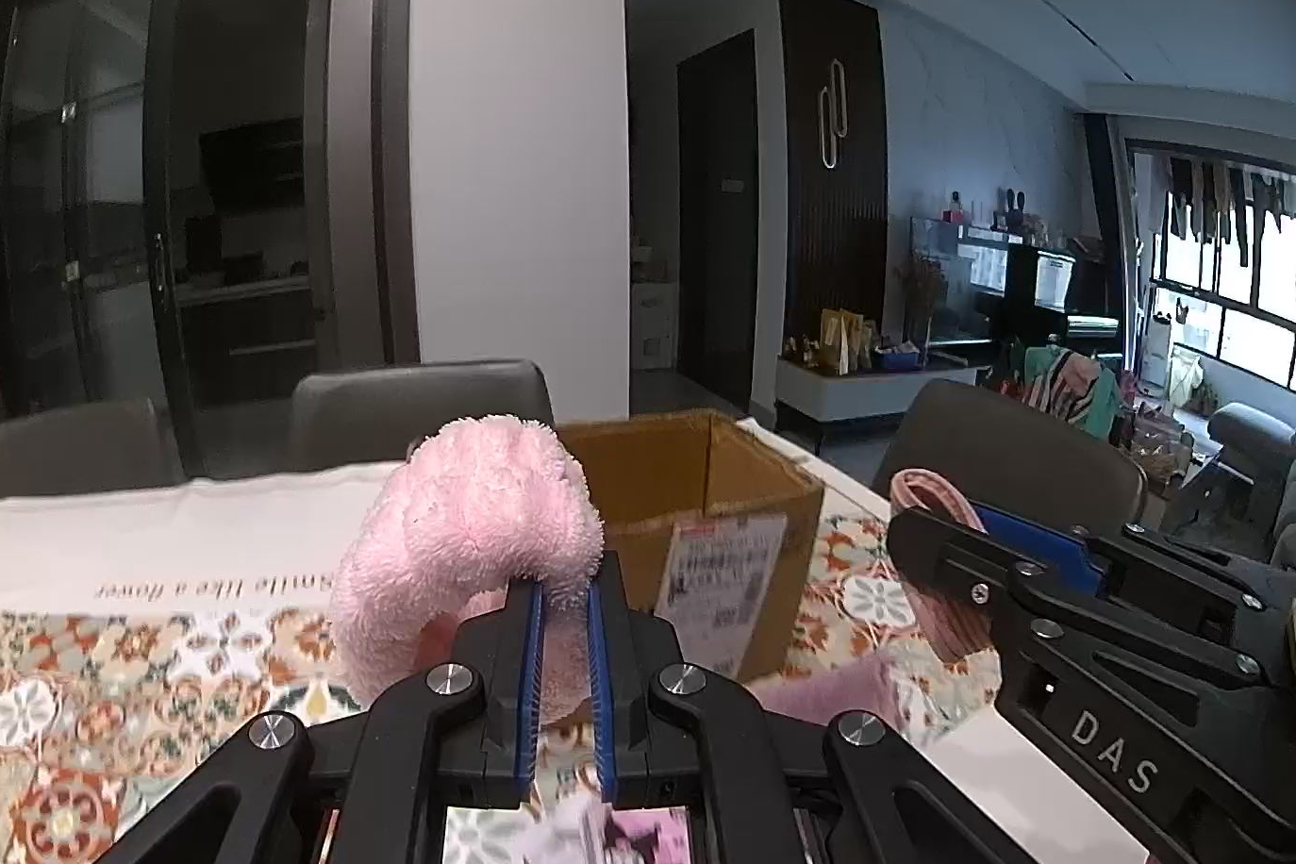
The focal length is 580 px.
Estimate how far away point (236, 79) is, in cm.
267.1
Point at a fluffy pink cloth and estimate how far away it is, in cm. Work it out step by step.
Pixel: (489, 501)
Edge pixels: (347, 550), (592, 576)
Size in pixels = √((592 − 347)² + (576 − 550)²) = 246 px
True size ≈ 5.0 cm
Distance = focal length × true size / size in pixels = 580 × 5.0 / 246 = 11.8 cm
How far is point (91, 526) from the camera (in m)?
0.543
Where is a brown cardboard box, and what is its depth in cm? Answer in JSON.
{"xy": [656, 471], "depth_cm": 44.4}
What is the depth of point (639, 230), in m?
3.946
